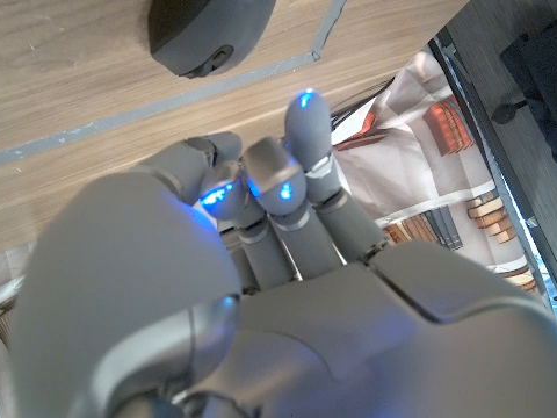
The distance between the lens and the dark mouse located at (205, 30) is 15.1 centimetres.
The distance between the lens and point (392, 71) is 45.1 centimetres.
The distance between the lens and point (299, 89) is 35.6 centimetres.
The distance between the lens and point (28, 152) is 21.9 centimetres.
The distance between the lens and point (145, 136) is 28.6 centimetres.
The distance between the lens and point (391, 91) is 56.0 centimetres.
